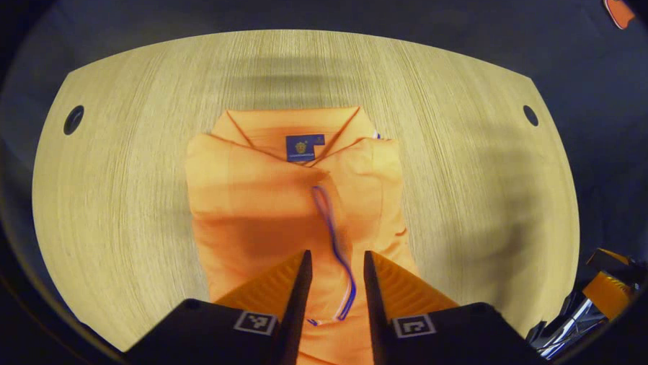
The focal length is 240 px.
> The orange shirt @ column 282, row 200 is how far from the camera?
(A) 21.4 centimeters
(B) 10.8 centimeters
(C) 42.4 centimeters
A
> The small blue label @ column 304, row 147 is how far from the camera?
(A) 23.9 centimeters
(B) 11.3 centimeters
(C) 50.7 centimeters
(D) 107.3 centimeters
A
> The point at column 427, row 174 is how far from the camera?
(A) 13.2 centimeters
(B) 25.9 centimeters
B
